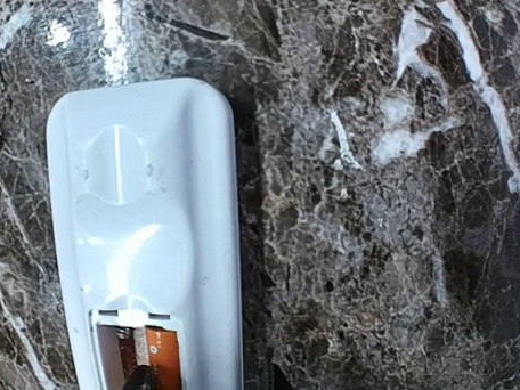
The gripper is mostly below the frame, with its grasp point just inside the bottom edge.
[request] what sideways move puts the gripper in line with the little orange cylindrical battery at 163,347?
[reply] left by 0.011 metres
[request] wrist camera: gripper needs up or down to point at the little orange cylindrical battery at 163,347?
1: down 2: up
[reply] 2
